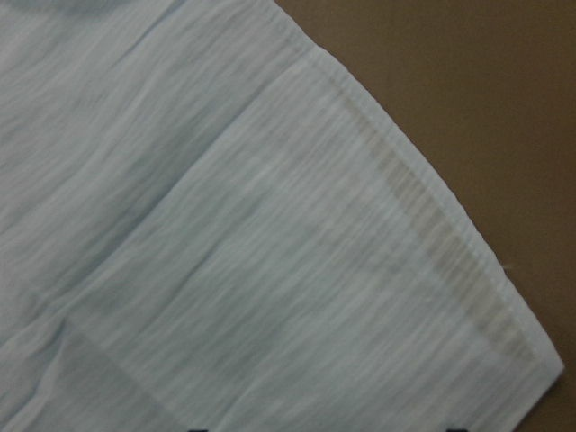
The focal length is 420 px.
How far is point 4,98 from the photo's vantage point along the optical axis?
19.7cm

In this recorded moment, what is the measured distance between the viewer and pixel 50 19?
0.20 metres

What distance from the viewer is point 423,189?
0.16 metres

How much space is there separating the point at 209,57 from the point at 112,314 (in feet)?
0.39

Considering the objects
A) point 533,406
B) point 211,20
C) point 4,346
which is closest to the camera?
point 533,406

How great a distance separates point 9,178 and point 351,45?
0.16 metres

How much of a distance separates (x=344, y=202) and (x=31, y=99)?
155 mm

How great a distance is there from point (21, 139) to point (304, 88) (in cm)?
13.2

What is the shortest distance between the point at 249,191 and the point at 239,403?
0.262 feet

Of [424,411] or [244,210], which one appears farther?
[244,210]

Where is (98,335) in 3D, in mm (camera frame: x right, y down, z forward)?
(-74, 47, 162)

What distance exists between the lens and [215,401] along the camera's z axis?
150 millimetres

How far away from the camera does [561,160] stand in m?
0.15

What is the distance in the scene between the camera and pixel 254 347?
15.4 cm

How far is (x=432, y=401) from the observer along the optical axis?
14.0 cm

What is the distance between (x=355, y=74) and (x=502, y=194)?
0.07 metres

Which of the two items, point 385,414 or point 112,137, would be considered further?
point 112,137

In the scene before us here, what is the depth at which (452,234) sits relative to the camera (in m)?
0.15

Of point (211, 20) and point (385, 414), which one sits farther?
point (211, 20)

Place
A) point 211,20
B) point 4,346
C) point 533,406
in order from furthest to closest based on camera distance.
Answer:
point 211,20
point 4,346
point 533,406

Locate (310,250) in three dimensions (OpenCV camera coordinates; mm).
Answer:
(8, 14, 160)

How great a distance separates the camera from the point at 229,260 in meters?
0.16

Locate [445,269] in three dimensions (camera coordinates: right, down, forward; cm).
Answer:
(5.6, 2.0, 15.0)
